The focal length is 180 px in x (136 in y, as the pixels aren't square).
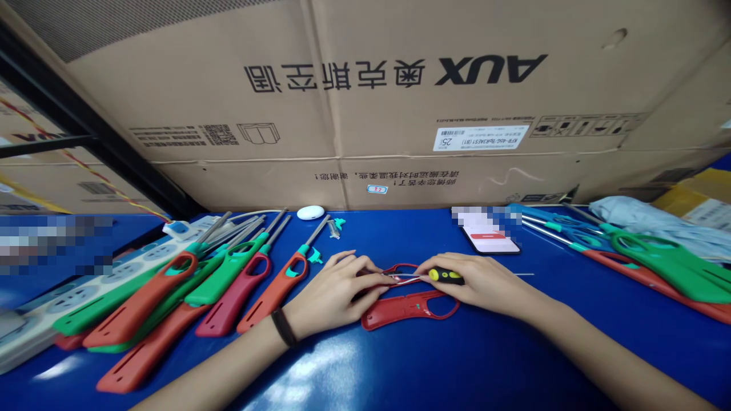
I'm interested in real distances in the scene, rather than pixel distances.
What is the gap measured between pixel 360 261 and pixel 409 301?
0.10 metres

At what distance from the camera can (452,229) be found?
1.244 feet

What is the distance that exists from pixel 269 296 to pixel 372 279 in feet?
0.47

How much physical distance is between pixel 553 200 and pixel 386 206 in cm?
40.8

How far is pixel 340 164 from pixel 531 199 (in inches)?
18.13

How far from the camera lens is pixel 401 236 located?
0.36 metres

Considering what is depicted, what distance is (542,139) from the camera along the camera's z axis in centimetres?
31.2

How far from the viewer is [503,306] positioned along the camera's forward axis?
190 millimetres

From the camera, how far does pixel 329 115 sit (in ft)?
0.94

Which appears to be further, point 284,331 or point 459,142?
point 459,142

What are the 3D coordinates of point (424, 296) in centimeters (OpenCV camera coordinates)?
(7.2, 16.4, 25.0)

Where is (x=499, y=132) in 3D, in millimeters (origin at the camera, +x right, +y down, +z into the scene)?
(209, -159, 301)

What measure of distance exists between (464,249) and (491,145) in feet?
0.81

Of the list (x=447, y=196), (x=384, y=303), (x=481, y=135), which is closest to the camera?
(x=384, y=303)

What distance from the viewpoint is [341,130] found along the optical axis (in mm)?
300

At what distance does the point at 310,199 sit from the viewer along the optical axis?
0.43 metres

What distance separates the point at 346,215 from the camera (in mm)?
434

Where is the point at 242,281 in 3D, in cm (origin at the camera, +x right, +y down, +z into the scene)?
(-18.6, 14.6, 26.5)

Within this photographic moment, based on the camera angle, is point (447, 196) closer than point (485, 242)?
No

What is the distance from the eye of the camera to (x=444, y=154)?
330 mm

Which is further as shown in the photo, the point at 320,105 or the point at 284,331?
the point at 320,105

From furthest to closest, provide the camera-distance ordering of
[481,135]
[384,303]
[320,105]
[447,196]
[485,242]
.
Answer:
1. [447,196]
2. [485,242]
3. [481,135]
4. [320,105]
5. [384,303]

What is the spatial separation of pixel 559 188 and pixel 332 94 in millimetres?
533
